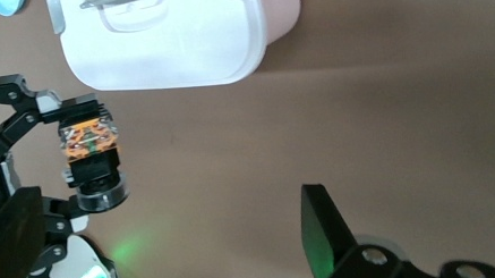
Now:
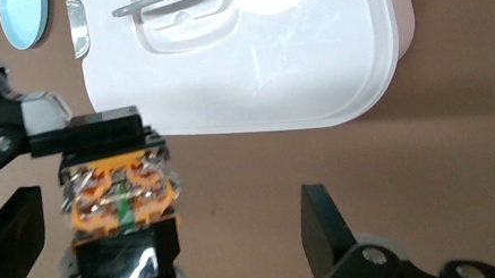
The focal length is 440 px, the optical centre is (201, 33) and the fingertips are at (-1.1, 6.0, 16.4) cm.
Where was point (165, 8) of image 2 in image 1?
[119, 0]
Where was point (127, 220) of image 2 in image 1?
[92, 150]
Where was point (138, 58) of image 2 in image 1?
[102, 35]
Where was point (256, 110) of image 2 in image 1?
[184, 73]
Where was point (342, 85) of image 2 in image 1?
[233, 57]
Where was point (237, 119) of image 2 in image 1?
[172, 79]
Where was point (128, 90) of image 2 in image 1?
[96, 58]
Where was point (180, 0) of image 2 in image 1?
out of view
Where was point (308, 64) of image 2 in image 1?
[213, 43]
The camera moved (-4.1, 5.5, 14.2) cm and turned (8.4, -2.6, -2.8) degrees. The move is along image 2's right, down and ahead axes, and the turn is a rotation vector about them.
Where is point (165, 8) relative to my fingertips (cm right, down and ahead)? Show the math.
In image 1: (119, 0)
Lens distortion: small
Corrected for the turn = (119, 0) rotated by (-8.4, 2.6, 2.8) degrees = (140, 61)
Shift in y = 61 - 8 = 53 px
Pixels from centre = 61 - 33 = 28 px
Depth = (focal length * move down - pixels from centre * move ahead) / shift = (440 * 5.5 - 28 * 14.2) / 53 = (2420 - 397.6) / 53 = 2022.4 / 53 = 38.2 cm
Right of the camera = (x - centre x) * depth / focal length = (165 - 201) * 38.2 / 440 = -3.1 cm
Down from the camera = (y - centre y) * depth / focal length = (8 - 33) * 38.2 / 440 = -2.2 cm
From the fingertips = (right, down, depth) - fingertips = (-3.1, -2.2, 38.2) - (-1.1, 6.0, 16.4) = (-2.0, -8.2, 21.8) cm
If I closed now, would that point be between the fingertips? no
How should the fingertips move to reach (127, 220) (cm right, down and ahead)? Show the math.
In image 1: (92, 150)
Lens distortion: small
Corrected for the turn = (92, 150) rotated by (-8.4, 2.6, 2.8) degrees = (101, 215)
Shift in x = 101 - 127 = -26 px
Pixels from centre = 101 - 201 = -100 px
Depth = (focal length * move right - pixels from centre * move ahead) / shift = (440 * (-4.1) - (-100) * 14.2) / (-26) = (-1804 - (-1420)) / (-26) = -384 / (-26) = 14.8 cm
Right of the camera = (x - centre x) * depth / focal length = (127 - 201) * 14.8 / 440 = -2.5 cm
Down from the camera = (y - centre y) * depth / focal length = (220 - 33) * 14.8 / 440 = 6.3 cm
From the fingertips = (right, down, depth) - fingertips = (-2.5, 6.3, 14.8) - (-1.1, 6.0, 16.4) = (-1.4, 0.3, -1.6) cm
If I closed now, would that point be between the fingertips? yes
